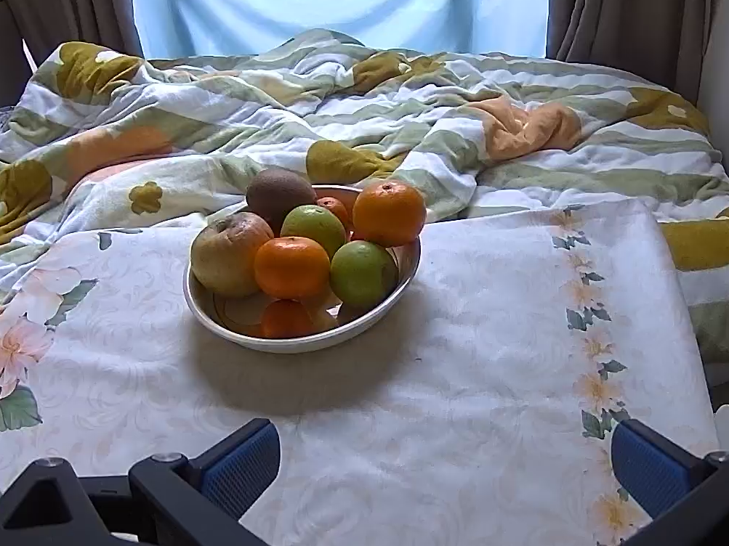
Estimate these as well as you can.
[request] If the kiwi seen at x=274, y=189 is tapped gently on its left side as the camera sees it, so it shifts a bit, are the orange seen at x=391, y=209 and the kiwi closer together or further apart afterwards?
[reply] Closer together
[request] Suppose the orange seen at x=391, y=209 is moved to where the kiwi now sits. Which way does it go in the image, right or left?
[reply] Left
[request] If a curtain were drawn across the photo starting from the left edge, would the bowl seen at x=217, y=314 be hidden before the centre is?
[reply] Yes
